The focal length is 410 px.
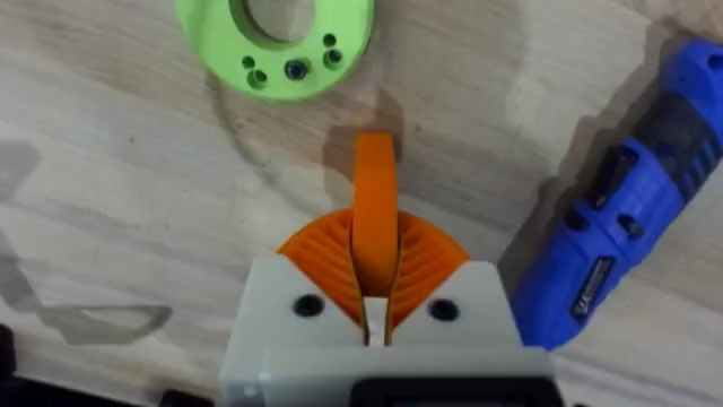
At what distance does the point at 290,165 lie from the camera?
0.246 m

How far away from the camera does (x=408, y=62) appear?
211mm

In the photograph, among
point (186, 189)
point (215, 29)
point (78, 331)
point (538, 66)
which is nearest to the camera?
point (215, 29)

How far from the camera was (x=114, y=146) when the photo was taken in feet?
0.798

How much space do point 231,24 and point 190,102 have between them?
61mm

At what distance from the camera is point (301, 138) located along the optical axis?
23.7 cm

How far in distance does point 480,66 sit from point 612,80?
6.9 centimetres

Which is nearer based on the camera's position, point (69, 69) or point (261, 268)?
point (261, 268)

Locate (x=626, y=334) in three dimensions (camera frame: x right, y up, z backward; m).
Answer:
(0.198, -0.104, -0.314)

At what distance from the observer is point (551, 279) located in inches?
9.46

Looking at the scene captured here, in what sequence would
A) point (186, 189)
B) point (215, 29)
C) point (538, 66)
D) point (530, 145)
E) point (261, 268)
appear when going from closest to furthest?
point (261, 268), point (215, 29), point (538, 66), point (530, 145), point (186, 189)

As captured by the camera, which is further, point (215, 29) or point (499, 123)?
point (499, 123)

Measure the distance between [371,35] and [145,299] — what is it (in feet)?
0.839

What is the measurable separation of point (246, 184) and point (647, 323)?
30.6 cm

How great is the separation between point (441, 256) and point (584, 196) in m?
0.110

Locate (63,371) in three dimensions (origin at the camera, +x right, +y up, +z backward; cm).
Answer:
(-26.8, -15.5, -36.6)

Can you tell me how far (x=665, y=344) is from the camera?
0.319 meters

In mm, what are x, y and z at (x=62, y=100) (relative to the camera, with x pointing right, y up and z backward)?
(-168, 54, -229)

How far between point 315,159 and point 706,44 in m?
0.193

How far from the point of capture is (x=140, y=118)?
233 millimetres

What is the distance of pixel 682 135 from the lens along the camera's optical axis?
0.191 metres

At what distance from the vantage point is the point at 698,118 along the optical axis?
0.187 meters

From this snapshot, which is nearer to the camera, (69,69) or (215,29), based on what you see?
(215,29)
